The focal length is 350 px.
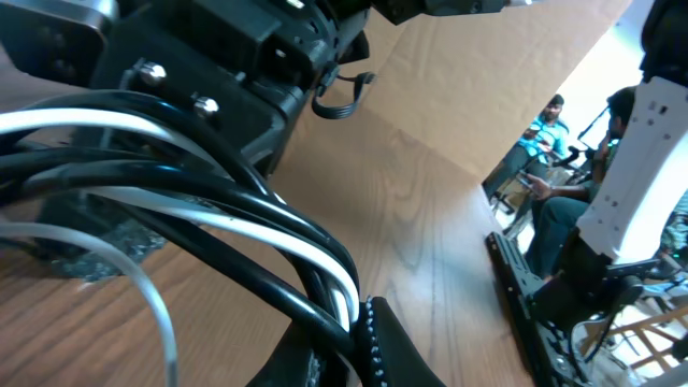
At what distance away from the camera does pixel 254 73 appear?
123 mm

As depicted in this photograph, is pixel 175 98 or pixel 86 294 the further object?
pixel 86 294

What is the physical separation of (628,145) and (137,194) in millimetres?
411

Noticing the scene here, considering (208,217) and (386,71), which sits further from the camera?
(386,71)

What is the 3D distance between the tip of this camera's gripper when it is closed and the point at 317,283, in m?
0.02

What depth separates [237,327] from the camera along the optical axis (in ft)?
0.87

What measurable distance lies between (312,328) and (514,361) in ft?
1.42

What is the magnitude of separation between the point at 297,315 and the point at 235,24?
0.10 meters

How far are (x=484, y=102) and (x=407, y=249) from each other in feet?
1.93

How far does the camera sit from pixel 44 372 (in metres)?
0.19

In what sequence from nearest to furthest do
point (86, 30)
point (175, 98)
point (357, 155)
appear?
point (175, 98) → point (86, 30) → point (357, 155)

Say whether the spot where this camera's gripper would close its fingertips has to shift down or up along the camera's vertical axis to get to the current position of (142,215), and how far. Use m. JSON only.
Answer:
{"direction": "up", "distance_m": 0.029}

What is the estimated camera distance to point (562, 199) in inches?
66.60

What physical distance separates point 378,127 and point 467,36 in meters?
0.30

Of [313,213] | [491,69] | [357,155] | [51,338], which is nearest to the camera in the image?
[51,338]

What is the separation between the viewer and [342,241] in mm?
421

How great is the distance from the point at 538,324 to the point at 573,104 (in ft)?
10.57

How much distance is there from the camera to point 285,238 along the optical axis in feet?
0.25

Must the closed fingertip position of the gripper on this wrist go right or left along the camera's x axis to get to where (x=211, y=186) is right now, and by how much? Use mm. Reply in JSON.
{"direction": "left", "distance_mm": 27}

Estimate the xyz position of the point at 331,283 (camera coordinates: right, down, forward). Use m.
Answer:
(-0.004, 0.022, 0.086)

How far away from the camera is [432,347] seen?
359 millimetres

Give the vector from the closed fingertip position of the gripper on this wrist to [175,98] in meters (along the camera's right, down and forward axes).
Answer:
(-0.058, -0.067, 0.024)

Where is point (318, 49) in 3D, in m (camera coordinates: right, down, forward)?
(-0.010, -0.051, 0.124)

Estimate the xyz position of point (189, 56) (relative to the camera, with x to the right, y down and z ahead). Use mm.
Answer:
(-54, -48, 121)

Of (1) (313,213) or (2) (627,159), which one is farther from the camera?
(1) (313,213)

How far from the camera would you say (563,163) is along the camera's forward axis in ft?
7.69

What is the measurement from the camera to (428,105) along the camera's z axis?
3.014 ft
